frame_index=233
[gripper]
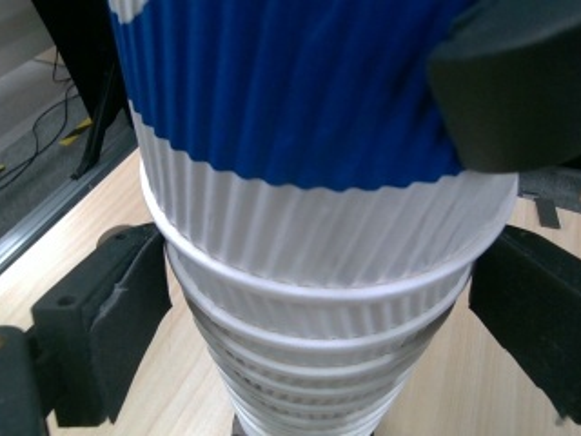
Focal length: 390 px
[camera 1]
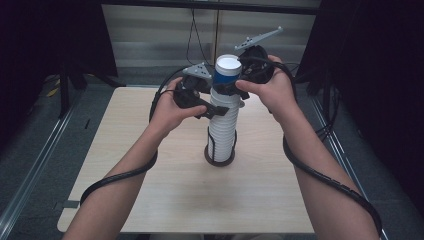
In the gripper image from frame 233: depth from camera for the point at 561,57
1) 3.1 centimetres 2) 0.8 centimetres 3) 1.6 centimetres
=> 1) 3.1 centimetres
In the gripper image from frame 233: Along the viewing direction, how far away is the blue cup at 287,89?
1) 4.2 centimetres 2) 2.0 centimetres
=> 1) 4.2 centimetres
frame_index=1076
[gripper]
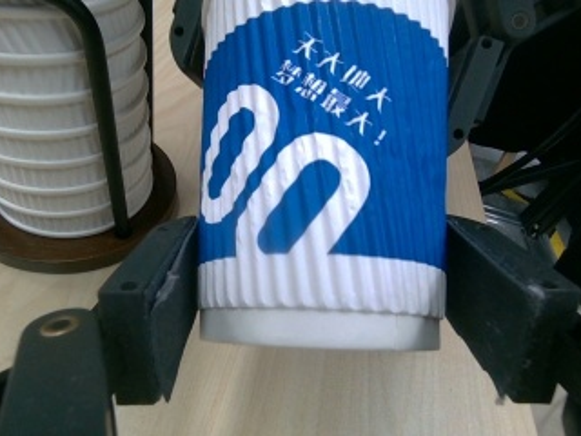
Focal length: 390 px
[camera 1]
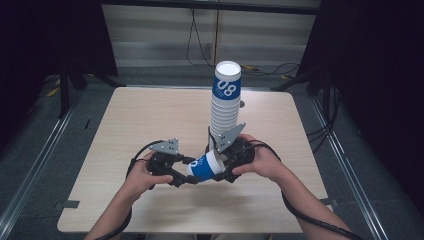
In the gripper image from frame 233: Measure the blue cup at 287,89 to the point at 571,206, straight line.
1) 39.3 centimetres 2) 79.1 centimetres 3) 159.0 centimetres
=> 3) 159.0 centimetres
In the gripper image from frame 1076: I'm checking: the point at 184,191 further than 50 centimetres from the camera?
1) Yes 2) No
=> 2) No
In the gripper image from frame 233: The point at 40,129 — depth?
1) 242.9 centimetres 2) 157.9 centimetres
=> 2) 157.9 centimetres
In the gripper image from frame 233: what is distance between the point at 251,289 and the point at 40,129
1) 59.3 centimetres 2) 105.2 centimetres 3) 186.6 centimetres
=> 3) 186.6 centimetres
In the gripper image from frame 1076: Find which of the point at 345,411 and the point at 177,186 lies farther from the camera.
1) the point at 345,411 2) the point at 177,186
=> 2) the point at 177,186
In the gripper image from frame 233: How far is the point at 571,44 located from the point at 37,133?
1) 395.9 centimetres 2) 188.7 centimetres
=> 2) 188.7 centimetres
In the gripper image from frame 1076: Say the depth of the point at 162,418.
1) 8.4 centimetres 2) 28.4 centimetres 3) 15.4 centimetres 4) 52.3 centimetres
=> 3) 15.4 centimetres
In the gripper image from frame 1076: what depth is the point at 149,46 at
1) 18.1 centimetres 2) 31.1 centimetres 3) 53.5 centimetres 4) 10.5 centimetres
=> 1) 18.1 centimetres
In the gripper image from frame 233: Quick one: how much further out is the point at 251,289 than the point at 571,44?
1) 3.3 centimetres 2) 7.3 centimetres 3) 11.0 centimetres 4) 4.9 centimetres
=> 1) 3.3 centimetres
